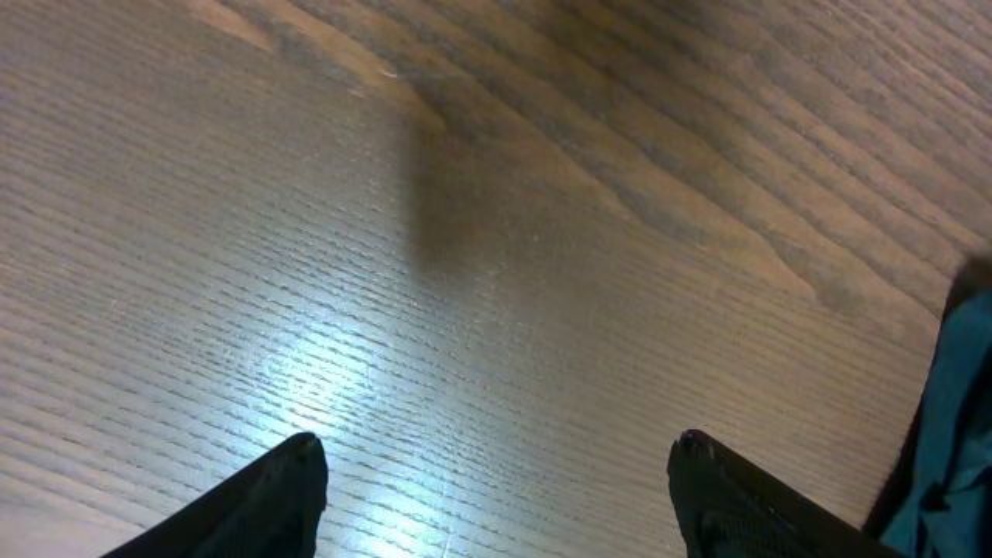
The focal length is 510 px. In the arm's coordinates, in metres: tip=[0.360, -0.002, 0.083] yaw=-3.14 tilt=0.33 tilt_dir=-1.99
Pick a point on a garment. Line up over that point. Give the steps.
Garment: pixel (941, 524)
Where the gripper would land: (461, 331)
Error right in the picture ≈ 0.219 m
Error up in the picture ≈ -0.096 m
Picture right, in the arm's axes = (cos(yaw), sin(yaw)) = (cos(-3.14), sin(-3.14)) = (-1.000, -0.002)
Picture up, in the arm's axes = (-sin(yaw), cos(yaw)) = (0.002, -1.000)
Move = error right × picture right + error up × picture up = 0.219 × (-1.000, -0.002) + (-0.096) × (0.002, -1.000) = (-0.219, 0.096) m
Target = tip + move = (0.360, -0.002) + (-0.219, 0.096) = (0.141, 0.094) m
Distance to move = √((-0.219)² + 0.096²) = 0.239 m
Lined up to begin with (within 0.02 m)? 0.239 ≥ 0.02, so no
